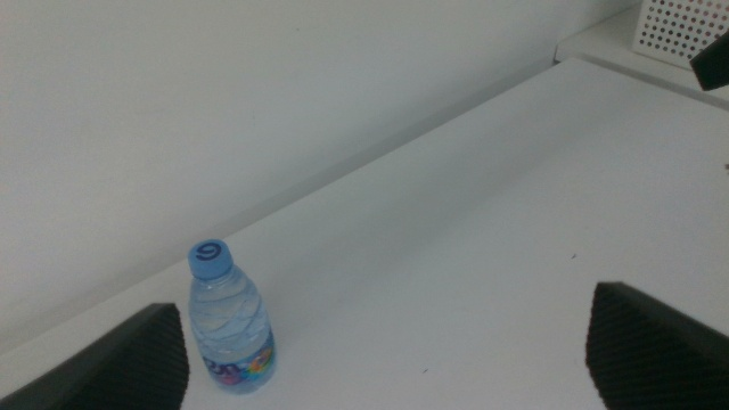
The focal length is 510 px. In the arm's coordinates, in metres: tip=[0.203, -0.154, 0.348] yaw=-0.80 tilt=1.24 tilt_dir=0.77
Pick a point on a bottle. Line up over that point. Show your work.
Bottle: at (230, 326)
Where the gripper would land: below the picture
Error right in the picture ≈ -0.116 m
Error up in the picture ≈ 0.188 m
Picture right, in the arm's axes = (cos(yaw), sin(yaw)) = (cos(-0.80), sin(-0.80)) = (0.697, -0.717)
Picture up, in the arm's axes = (-sin(yaw), cos(yaw)) = (0.717, 0.697)
Move = error right × picture right + error up × picture up = -0.116 × (0.697, -0.717) + 0.188 × (0.717, 0.697) = (0.054, 0.214) m
Goal = tip + move = (0.203, -0.154) + (0.054, 0.214) = (0.257, 0.060) m
Distance to move = √(0.054² + 0.214²) = 0.221 m
Lined up to begin with (within 0.02 m)? 0.221 ≥ 0.02, so no
